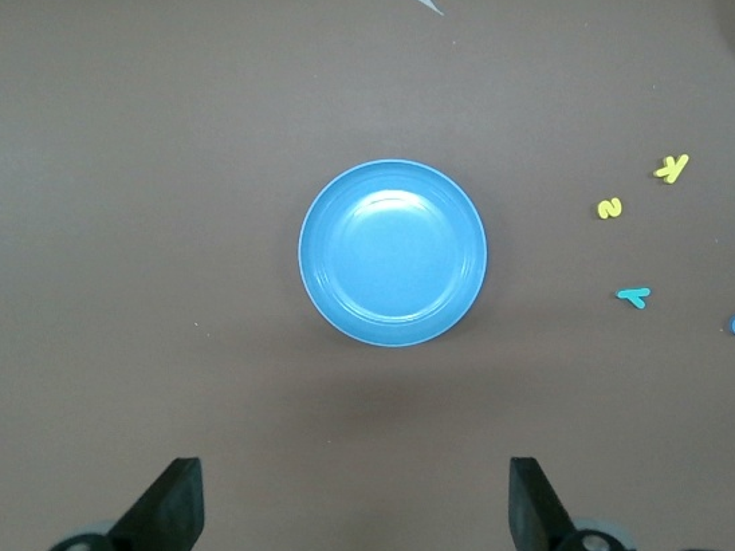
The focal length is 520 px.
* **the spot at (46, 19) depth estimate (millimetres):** 563
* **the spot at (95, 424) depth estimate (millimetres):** 617
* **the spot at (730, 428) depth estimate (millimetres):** 565
